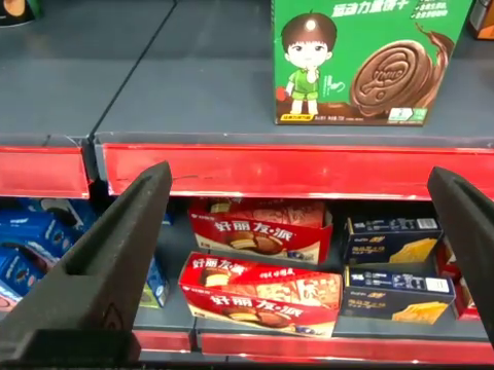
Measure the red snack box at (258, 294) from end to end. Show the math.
Physical size: about 23.2 cm
Endpoints: (179, 282), (338, 307)
Apparent size = sqrt((338 - 179)^2 + (307 - 282)^2) = 161 px
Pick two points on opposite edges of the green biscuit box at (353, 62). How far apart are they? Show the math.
Physical size: about 11.0 cm
Endpoints: (274, 62), (449, 62)
Apparent size = 449 - 274 = 175 px
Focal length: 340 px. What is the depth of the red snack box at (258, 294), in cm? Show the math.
Distance from the camera = focal length * physical size / apparent size = 340 * 23.2 / 161 = 49.0 cm
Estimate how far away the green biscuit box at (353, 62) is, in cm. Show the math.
Distance from the camera = focal length * physical size / apparent size = 340 * 11.0 / 175 = 21.4 cm
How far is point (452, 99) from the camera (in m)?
0.266
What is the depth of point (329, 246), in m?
0.631
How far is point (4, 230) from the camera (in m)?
0.529
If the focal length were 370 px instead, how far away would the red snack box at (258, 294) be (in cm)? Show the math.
Distance from the camera = focal length * physical size / apparent size = 370 * 23.2 / 161 = 53.3 cm
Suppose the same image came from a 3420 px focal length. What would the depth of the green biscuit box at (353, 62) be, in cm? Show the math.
Distance from the camera = focal length * physical size / apparent size = 3420 * 11.0 / 175 = 215.0 cm
